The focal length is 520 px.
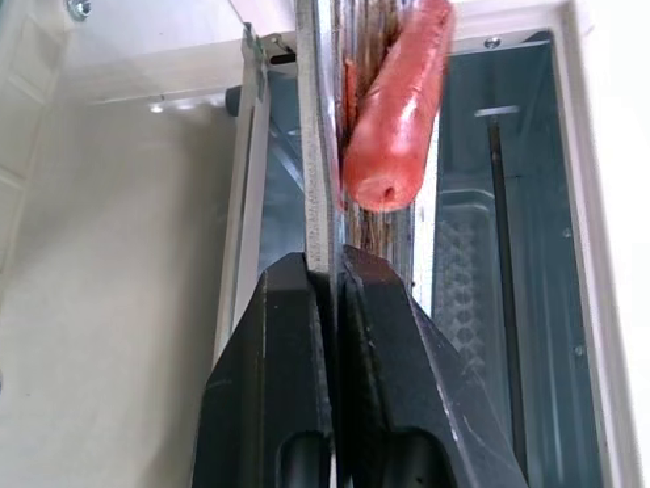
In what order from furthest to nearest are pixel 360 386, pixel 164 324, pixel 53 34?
pixel 164 324 → pixel 53 34 → pixel 360 386

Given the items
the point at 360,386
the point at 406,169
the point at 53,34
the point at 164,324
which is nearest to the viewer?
the point at 360,386

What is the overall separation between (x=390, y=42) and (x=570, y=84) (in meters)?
0.141

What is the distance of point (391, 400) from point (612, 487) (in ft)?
0.596

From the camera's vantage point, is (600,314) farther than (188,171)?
No

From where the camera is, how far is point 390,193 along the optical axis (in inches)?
4.17

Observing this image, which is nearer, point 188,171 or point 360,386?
point 360,386

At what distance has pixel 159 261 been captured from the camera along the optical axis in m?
0.256

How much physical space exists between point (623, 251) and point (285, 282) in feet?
0.613

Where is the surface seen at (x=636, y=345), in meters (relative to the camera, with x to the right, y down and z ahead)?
(0.117, 0.038, 0.204)

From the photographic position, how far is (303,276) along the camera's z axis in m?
0.076

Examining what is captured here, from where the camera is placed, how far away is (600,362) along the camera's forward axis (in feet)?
0.673

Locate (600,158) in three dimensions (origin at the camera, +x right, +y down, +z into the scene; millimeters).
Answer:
(116, -36, 224)

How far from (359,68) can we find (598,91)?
0.568ft

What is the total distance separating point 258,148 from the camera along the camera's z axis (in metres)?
0.263

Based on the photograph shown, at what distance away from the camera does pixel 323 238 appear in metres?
0.079

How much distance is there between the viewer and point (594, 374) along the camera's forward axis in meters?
0.208

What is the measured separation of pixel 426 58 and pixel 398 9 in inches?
0.84

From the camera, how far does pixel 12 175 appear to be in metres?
0.160

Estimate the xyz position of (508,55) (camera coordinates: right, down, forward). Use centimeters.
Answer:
(9.3, -9.6, 26.4)

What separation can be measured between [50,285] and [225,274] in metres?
0.083

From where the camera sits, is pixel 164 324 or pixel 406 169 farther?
pixel 164 324

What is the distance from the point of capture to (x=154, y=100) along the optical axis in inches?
10.44
